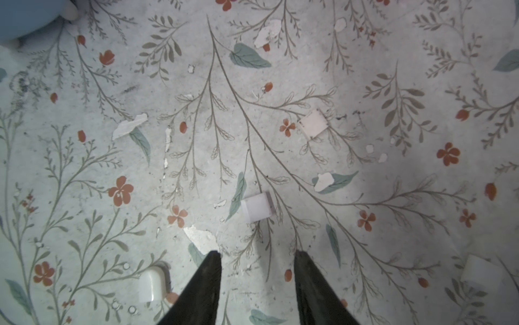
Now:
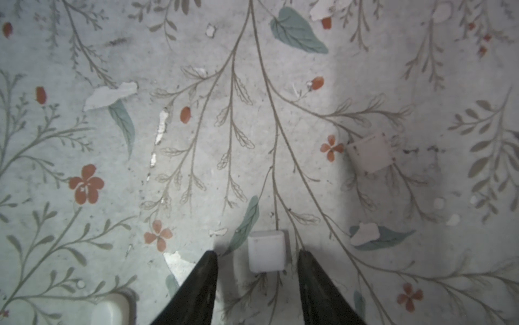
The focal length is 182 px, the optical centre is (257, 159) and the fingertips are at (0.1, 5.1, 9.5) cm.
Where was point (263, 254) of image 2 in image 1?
[253, 209]
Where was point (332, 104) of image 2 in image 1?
[281, 98]
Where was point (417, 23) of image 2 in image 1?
[326, 34]
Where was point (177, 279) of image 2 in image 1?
[196, 245]
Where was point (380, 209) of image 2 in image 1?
[330, 162]
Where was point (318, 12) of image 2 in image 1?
[259, 42]
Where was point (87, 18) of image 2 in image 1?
[107, 78]
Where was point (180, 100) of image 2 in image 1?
[178, 118]
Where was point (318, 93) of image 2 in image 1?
[270, 93]
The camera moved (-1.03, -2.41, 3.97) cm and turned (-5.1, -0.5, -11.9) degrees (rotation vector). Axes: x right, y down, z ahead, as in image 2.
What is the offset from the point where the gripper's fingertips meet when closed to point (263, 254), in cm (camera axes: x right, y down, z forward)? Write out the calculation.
In image 1: (253, 209)
Lens distortion: small
Corrected for the turn = (253, 209) rotated by (5.1, 0.5, 11.9) degrees = (246, 190)
Shift in y = 190 - 254 = -64 px
Pixels from centre = 190 - 159 = 31 px
Depth = (focal length * move down - pixels from centre * move ahead) / shift = (182 * (-2.41) - 31 * 3.97) / (-64) = (-438.62 - 123.07) / (-64) = -561.69 / (-64) = 8.8 cm
Right of the camera ~ 0.3 cm
Down from the camera ~ 4.3 cm
From the fingertips = (right, down, depth) - fingertips = (0.3, 4.3, 8.8) - (0.1, 5.1, 9.5) = (0.2, -0.8, -0.7) cm
Is that point where the fingertips would close? maybe
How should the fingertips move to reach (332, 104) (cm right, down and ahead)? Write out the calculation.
In image 1: (281, 98)
Lens distortion: small
Corrected for the turn = (281, 98) rotated by (5.1, 0.5, 11.9) degrees = (298, 86)
Shift in x = 298 - 332 = -34 px
Pixels from centre = 298 - 257 = 41 px
Depth = (focal length * move right - pixels from centre * move ahead) / shift = (182 * (-1.03) - 41 * 3.97) / (-34) = (-187.46 - 162.77) / (-34) = -350.23 / (-34) = 10.3 cm
Right of the camera ~ 4.3 cm
Down from the camera ~ -2.9 cm
From the fingertips = (right, down, depth) - fingertips = (4.3, -2.9, 10.3) - (0.1, 5.1, 9.5) = (4.2, -8.0, 0.8) cm
Is that point where the fingertips would close? no
